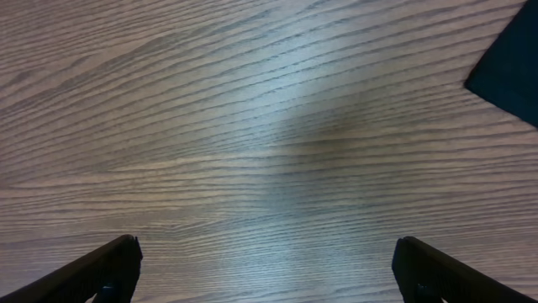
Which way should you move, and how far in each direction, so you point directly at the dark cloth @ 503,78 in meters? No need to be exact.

Move the gripper 0.19m to the right and 0.03m up.

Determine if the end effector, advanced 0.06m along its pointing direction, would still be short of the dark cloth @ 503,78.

Yes

